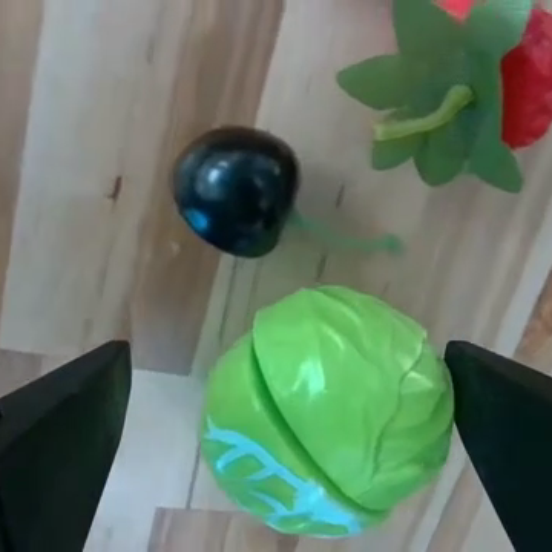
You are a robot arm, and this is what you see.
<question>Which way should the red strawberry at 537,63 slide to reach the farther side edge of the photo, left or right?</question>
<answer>left</answer>
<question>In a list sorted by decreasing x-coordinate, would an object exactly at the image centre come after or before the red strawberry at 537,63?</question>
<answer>after</answer>
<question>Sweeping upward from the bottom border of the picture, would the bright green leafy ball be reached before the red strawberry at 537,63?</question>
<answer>yes</answer>
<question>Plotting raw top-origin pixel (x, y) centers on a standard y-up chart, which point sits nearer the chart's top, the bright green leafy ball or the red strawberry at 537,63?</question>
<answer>the bright green leafy ball</answer>
